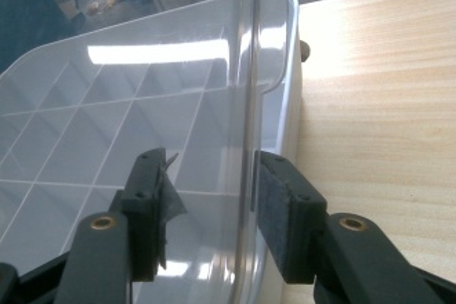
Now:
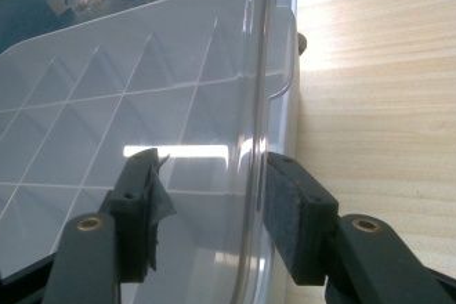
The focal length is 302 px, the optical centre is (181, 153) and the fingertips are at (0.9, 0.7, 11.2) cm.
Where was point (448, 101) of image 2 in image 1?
[444, 109]
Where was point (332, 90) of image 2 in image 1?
[333, 97]
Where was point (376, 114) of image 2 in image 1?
[375, 120]
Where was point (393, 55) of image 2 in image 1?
[393, 64]
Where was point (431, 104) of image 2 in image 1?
[428, 111]
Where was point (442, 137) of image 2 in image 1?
[437, 143]
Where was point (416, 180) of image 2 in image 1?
[411, 184]
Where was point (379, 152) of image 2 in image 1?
[376, 157]
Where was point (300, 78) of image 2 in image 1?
[303, 85]
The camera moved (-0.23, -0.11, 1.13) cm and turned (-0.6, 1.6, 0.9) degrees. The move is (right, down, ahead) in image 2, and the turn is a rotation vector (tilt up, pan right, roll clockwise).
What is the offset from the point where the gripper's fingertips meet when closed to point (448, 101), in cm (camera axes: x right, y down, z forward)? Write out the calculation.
Same point in image 1: (444, 109)
Lens distortion: small
Corrected for the turn = (444, 109) rotated by (0.6, -1.6, -0.9) degrees = (429, 103)
Shift in x = 429 - 448 = -19 px
Pixels from centre = 429 - 181 = 248 px
Depth = (focal length * move right - pixels from centre * move ahead) / shift = (302 * (-0.23) - 248 * 1.13) / (-19) = (-69.46 - 280.24) / (-19) = -349.7 / (-19) = 18.4 cm
Right of the camera = (x - centre x) * depth / focal length = (448 - 181) * 18.4 / 302 = 16.3 cm
Down from the camera = (y - centre y) * depth / focal length = (101 - 153) * 18.4 / 302 = -3.2 cm
From the fingertips = (right, down, depth) - fingertips = (16.3, -3.2, 18.4) - (0.9, 0.7, 11.2) = (15.4, -3.9, 7.2) cm
Between the fingers? no
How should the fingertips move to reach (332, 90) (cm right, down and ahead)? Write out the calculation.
Same point in image 1: (333, 97)
Lens distortion: small
Corrected for the turn = (333, 97) rotated by (0.6, -1.6, -0.9) degrees = (322, 92)
Shift in x = 322 - 332 = -10 px
Pixels from centre = 322 - 181 = 141 px
Depth = (focal length * move right - pixels from centre * move ahead) / shift = (302 * (-0.23) - 141 * 1.13) / (-10) = (-69.46 - 159.33) / (-10) = -228.79 / (-10) = 22.9 cm
Right of the camera = (x - centre x) * depth / focal length = (332 - 181) * 22.9 / 302 = 11.4 cm
Down from the camera = (y - centre y) * depth / focal length = (90 - 153) * 22.9 / 302 = -4.8 cm
From the fingertips = (right, down, depth) - fingertips = (11.4, -4.8, 22.9) - (0.9, 0.7, 11.2) = (10.5, -5.5, 11.7) cm
Between the fingers? no
